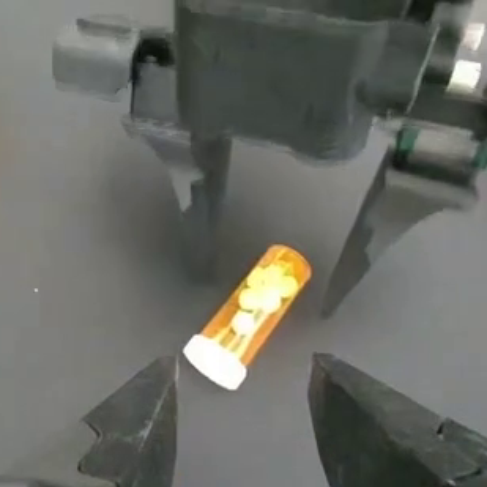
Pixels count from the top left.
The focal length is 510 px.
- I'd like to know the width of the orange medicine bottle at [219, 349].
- ~2.3 centimetres
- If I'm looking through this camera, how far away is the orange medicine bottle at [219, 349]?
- ~20.6 centimetres
